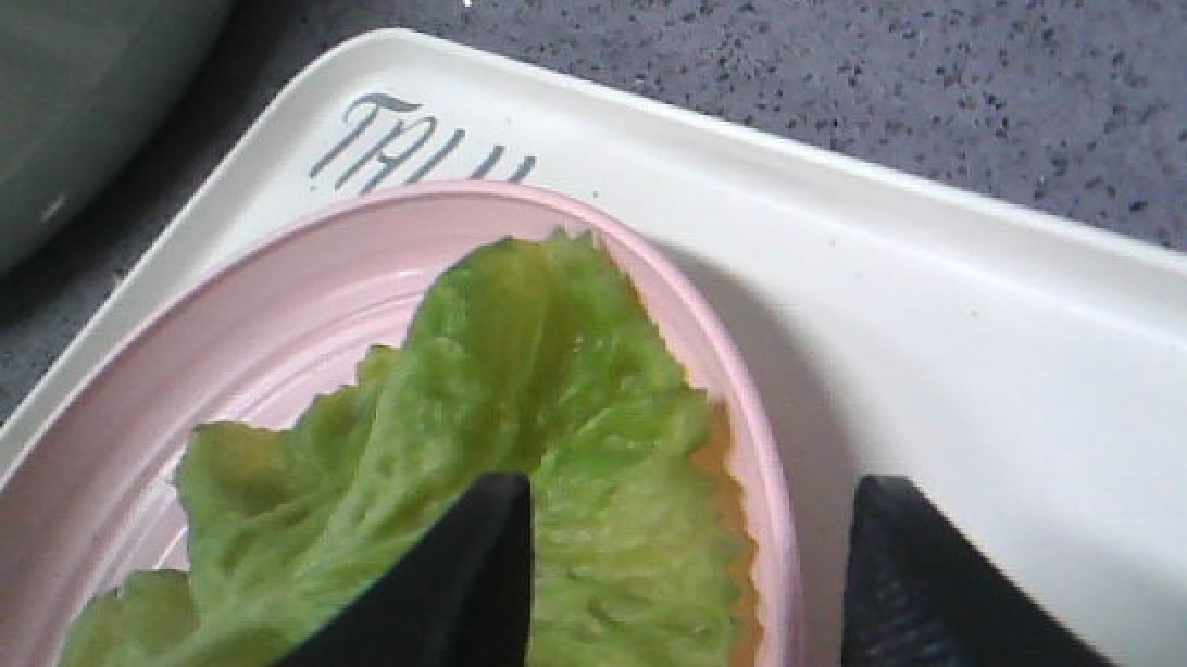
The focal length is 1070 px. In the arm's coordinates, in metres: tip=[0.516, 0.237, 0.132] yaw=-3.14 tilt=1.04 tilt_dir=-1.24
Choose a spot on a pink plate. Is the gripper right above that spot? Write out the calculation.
Pink plate: at (272, 331)
Going straight down, the gripper lands at: (841, 660)
Gap right in the image ≈ -0.133 m
Gap up in the image ≈ 0.089 m
Image right, in the arm's axes = (cos(yaw), sin(yaw)) = (cos(-3.14), sin(-3.14)) = (-1.000, -0.002)
Image up, in the arm's axes = (-sin(yaw), cos(yaw)) = (0.002, -1.000)
Move = gap right · image right + gap up · image up = -0.133 · (-1.000, -0.002) + 0.089 · (0.002, -1.000) = (0.133, -0.089) m
New position = tip + move = (0.516, 0.237) + (0.133, -0.089) = (0.649, 0.148) m
Length of the move = √(0.133² + (-0.089)²) = 0.160 m
Lined up (within 0.02 m)? 0.160 ≥ 0.02, so no
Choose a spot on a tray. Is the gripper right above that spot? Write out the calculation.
Tray: at (1153, 426)
Going straight down, the gripper lands at: (841, 660)
Gap right in the image ≈ 0.049 m
Gap up in the image ≈ 0.028 m
Image right, in the arm's axes = (cos(yaw), sin(yaw)) = (cos(-3.14), sin(-3.14)) = (-1.000, -0.002)
Image up, in the arm's axes = (-sin(yaw), cos(yaw)) = (0.002, -1.000)
Move = gap right · image right + gap up · image up = 0.049 · (-1.000, -0.002) + 0.028 · (0.002, -1.000) = (-0.049, -0.028) m
New position = tip + move = (0.516, 0.237) + (-0.049, -0.028) = (0.467, 0.209) m
Length of the move = √((-0.049)² + (-0.028)²) = 0.056 m
Lined up (within 0.02 m)? 0.056 ≥ 0.02, so no
